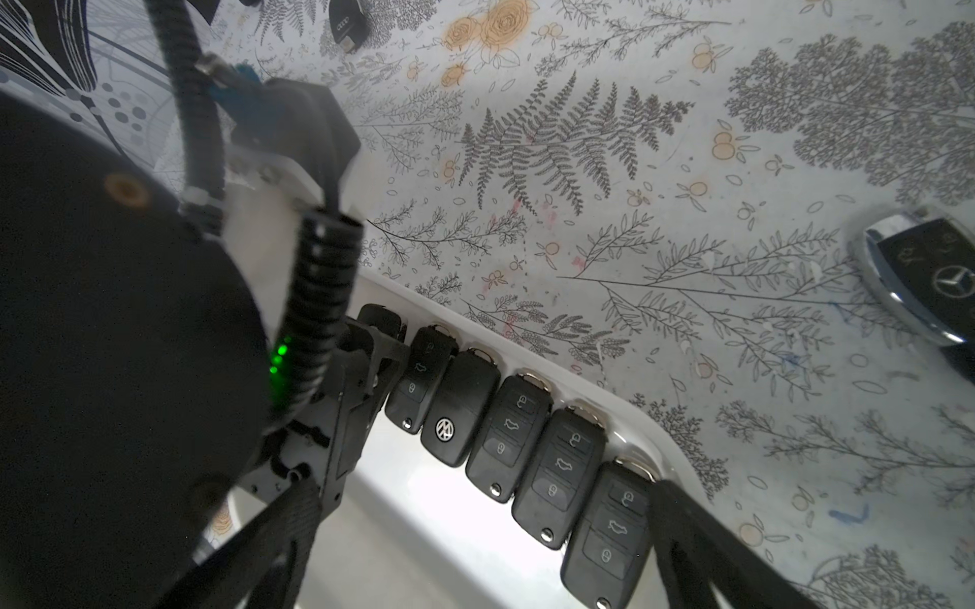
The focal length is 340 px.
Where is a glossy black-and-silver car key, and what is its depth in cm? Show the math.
Location: (472, 377)
Opposite edges: (434, 394), (482, 416)
Size in pixels = sqrt((482 - 434)^2 + (416 - 394)^2) = 53 px
Real size ≈ 3.4 cm
Depth = focal length * real size / size in pixels = 340 * 3.4 / 53 = 21.8 cm
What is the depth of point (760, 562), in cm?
6.6
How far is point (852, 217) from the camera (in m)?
0.169
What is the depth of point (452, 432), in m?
0.208
